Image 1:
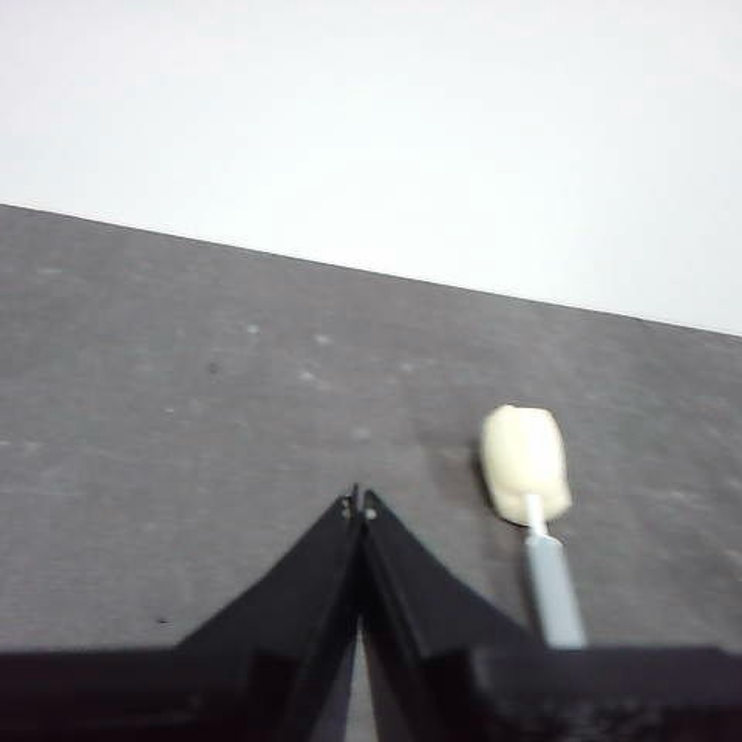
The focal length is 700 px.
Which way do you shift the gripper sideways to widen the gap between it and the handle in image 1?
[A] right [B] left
[B] left
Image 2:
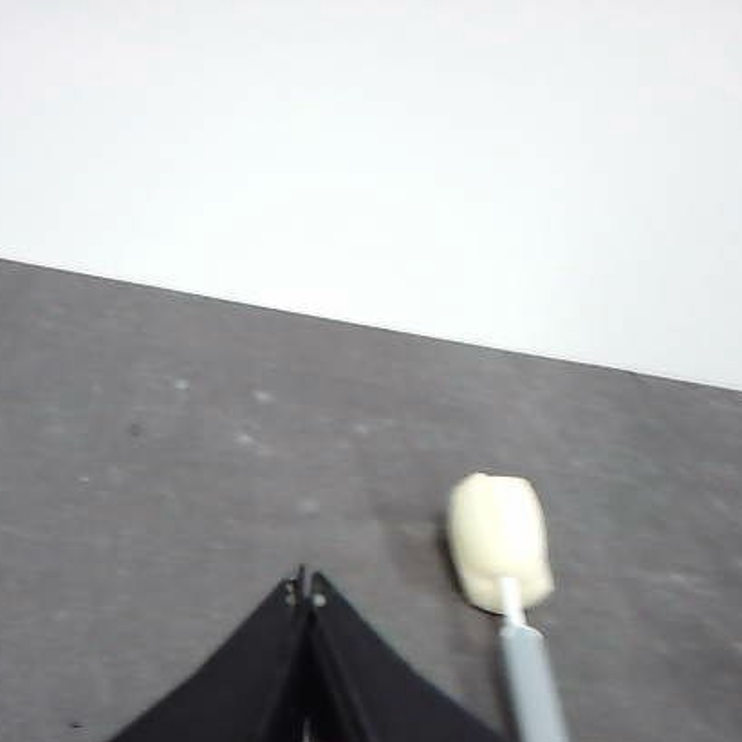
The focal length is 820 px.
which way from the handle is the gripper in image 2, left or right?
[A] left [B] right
[A] left
